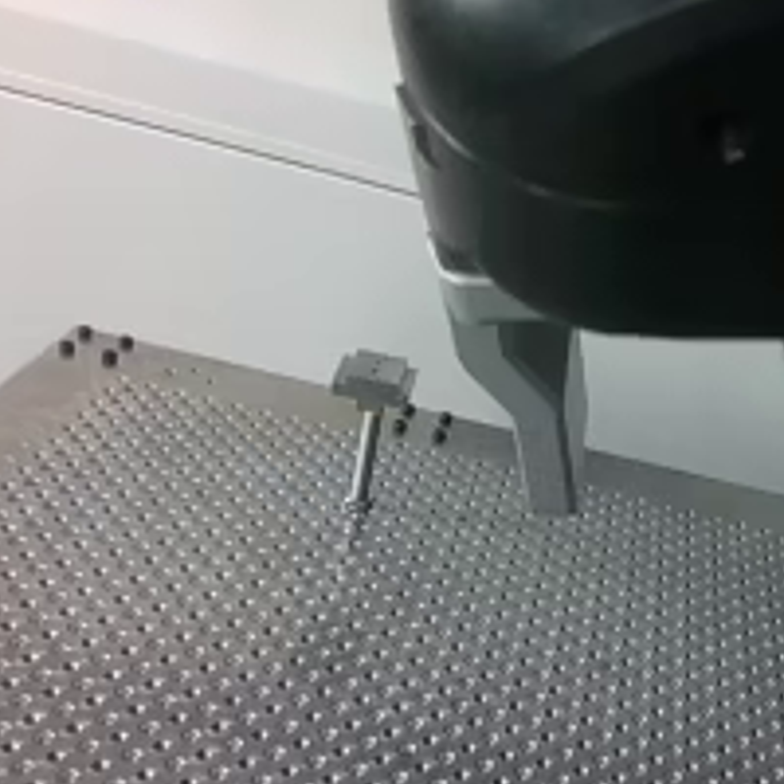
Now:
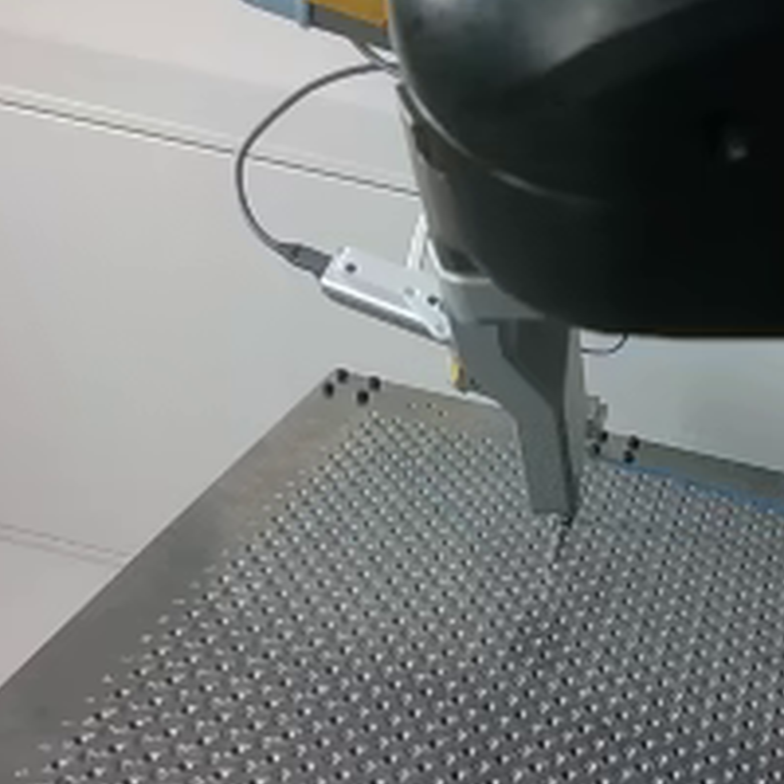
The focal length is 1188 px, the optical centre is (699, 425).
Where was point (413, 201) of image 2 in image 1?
[185, 145]
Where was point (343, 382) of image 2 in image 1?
[86, 340]
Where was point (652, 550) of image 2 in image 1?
[467, 542]
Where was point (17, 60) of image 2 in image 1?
out of view
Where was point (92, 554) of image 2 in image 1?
out of view
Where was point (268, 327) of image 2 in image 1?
[6, 286]
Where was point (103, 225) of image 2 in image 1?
out of view
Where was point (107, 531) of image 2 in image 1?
out of view
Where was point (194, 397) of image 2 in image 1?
out of view
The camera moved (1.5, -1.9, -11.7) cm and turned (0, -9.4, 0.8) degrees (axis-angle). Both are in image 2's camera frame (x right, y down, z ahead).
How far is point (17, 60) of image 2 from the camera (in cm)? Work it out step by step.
In image 1: out of view, so can't triangulate
Depth ≈ 158.1 cm
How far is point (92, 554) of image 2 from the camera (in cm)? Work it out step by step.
In image 1: out of view, so can't triangulate
Depth ≈ 183.9 cm
